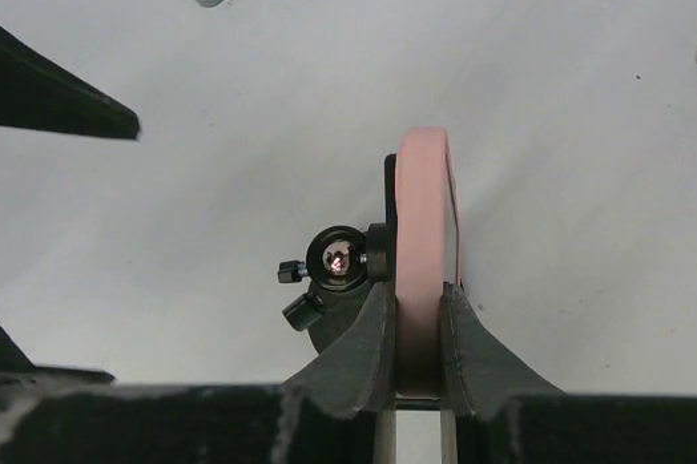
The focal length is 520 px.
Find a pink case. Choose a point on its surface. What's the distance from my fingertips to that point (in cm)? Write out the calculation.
Where the fingertips would meet: at (420, 293), depth ≈ 14.9 cm
Pink case: at (423, 165), depth ≈ 13.9 cm
Forward = object depth - fingertip depth = 13.9 - 14.9 = -1.0 cm
Right of the fingertips ≈ 0.1 cm
Down from the fingertips ≈ -3.5 cm
Straight-line distance = √(forward² + right² + down²) = √((-1.0)² + 0.1² + (-3.5)²) = 3.6 cm
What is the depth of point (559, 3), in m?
0.430
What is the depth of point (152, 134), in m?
0.417
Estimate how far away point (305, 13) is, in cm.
43.9
